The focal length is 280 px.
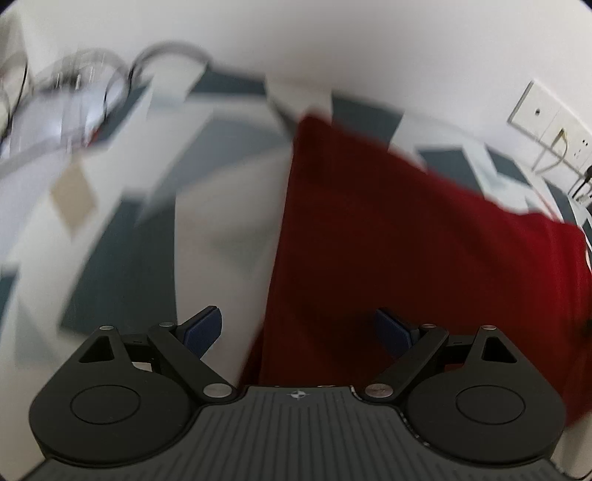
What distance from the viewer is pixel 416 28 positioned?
0.818 feet

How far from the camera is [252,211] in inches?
8.35

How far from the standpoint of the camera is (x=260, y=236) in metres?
0.201

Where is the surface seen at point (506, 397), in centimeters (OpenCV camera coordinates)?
(5.2, 3.8, 4.7)

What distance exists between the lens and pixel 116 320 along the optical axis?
15.3cm

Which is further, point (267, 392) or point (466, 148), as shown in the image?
point (466, 148)

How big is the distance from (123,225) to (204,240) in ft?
0.243

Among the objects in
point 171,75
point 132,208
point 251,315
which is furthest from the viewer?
point 171,75

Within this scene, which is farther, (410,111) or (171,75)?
(410,111)

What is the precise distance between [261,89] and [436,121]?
0.265 metres

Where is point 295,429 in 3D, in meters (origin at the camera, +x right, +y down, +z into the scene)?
(-0.001, 0.038, 0.049)

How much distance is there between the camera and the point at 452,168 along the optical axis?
296 millimetres

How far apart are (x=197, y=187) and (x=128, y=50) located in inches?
12.41

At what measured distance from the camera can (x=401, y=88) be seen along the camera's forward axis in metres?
0.328

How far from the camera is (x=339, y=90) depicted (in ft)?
1.129

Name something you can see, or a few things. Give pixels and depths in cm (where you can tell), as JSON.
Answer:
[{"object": "patterned tablecloth", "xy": [123, 236], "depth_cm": 18.7}, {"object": "dark red garment", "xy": [424, 241]}]

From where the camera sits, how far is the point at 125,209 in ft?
0.657

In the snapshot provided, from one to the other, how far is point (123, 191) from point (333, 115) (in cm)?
24.5
